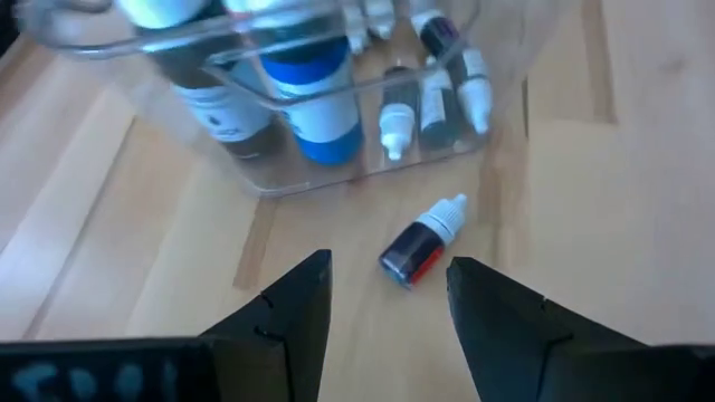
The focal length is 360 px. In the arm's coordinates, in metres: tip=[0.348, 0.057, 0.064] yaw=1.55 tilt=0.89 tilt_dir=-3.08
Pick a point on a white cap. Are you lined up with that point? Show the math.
White cap: at (447, 217)
Spot straight below the gripper: (397, 316)
Gap right in the image: about 0.025 m
Gap up in the image: about 0.040 m
Image right, in the arm's axes = (cos(yaw), sin(yaw)) = (cos(1.55), sin(1.55)) = (0.021, 1.000)
Image up, in the arm's axes = (-sin(yaw), cos(yaw)) = (-1.000, 0.021)
Move = gap right * image right + gap up * image up = 0.025 * (0.021, 1.000) + 0.040 * (-1.000, 0.021) = (-0.039, 0.026) m
Target = tip + move = (0.348, 0.057) + (-0.039, 0.026) = (0.309, 0.083) m
Length of the move = sqrt((-0.039)^2 + 0.026^2) = 0.047 m
Lined up (within 0.02 m)? 0.047 >= 0.02, so no
